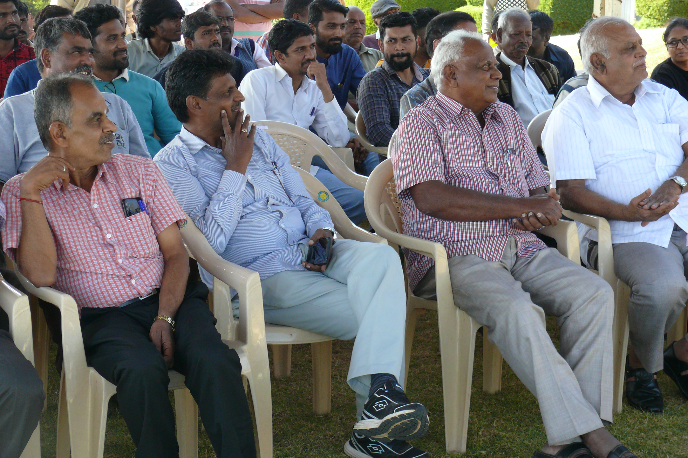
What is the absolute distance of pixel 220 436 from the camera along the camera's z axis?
5.93ft

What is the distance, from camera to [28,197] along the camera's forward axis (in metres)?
1.89

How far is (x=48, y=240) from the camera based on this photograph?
192 centimetres

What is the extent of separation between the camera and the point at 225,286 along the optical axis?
2.17 m

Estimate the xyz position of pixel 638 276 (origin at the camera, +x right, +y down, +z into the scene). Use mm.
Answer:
(1136, 183, 2493)

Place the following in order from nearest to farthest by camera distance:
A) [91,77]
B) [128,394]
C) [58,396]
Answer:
[128,394] < [58,396] < [91,77]

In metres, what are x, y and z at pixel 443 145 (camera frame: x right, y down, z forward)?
(0.40, -0.33, 2.57)

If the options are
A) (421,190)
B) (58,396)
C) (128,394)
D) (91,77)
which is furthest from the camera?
(91,77)

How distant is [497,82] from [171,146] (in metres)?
1.34

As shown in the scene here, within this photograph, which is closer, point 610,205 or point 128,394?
point 128,394

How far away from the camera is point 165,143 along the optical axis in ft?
12.2

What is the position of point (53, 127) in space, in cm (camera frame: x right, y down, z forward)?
(-90, -31, 200)

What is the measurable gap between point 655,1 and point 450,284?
39.0ft

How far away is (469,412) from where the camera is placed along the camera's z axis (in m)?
2.56

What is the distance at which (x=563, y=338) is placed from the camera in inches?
91.4

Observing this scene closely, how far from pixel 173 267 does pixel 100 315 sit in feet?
0.89

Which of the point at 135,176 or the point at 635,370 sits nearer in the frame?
the point at 135,176

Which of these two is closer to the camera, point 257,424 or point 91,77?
point 257,424

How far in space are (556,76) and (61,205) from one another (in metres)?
3.70

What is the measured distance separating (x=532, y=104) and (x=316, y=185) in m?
2.05

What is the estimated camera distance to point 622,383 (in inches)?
101

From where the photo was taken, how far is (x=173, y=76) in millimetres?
2529

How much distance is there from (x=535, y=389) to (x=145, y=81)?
257 centimetres
